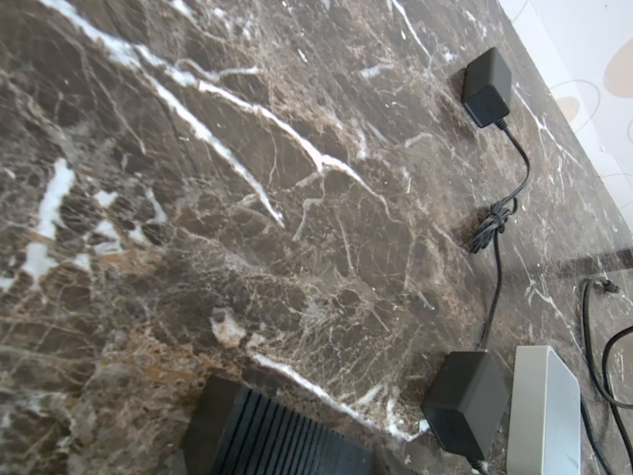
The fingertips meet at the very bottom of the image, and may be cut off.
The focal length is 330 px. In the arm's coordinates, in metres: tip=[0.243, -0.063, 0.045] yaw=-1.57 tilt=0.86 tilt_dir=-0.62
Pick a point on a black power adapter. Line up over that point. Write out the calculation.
Black power adapter: pixel (466, 402)
Going straight down, the gripper lands at: (252, 462)
Error right in the picture: about 0.137 m
Error up in the picture: about 0.007 m
Picture right, in the arm's axes = (cos(yaw), sin(yaw)) = (cos(-1.57), sin(-1.57)) = (0.001, -1.000)
Picture up, in the arm's axes = (-sin(yaw), cos(yaw)) = (1.000, 0.001)
Move = error right * picture right + error up * picture up = 0.137 * (0.001, -1.000) + 0.007 * (1.000, 0.001) = (0.007, -0.137) m
Target = tip + move = (0.243, -0.063) + (0.007, -0.137) = (0.250, -0.200) m
Length of the move = sqrt(0.007^2 + (-0.137)^2) = 0.137 m
Lined up to begin with (within 0.02 m)? 0.137 >= 0.02, so no
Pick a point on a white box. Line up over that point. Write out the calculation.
White box: pixel (544, 421)
Going straight down, the gripper lands at: (252, 462)
Error right in the picture: about 0.245 m
Error up in the picture: about -0.014 m, after correcting for the viewing angle (in raw pixels, the point is above the landing spot)
Picture right, in the arm's axes = (cos(yaw), sin(yaw)) = (cos(-1.57), sin(-1.57)) = (0.001, -1.000)
Picture up, in the arm's axes = (-sin(yaw), cos(yaw)) = (1.000, 0.001)
Move = error right * picture right + error up * picture up = 0.245 * (0.001, -1.000) + (-0.014) * (1.000, 0.001) = (-0.014, -0.245) m
Target = tip + move = (0.243, -0.063) + (-0.014, -0.245) = (0.229, -0.308) m
Length of the move = sqrt((-0.014)^2 + (-0.245)^2) = 0.245 m
Lined up to begin with (within 0.02 m)? 0.245 >= 0.02, so no
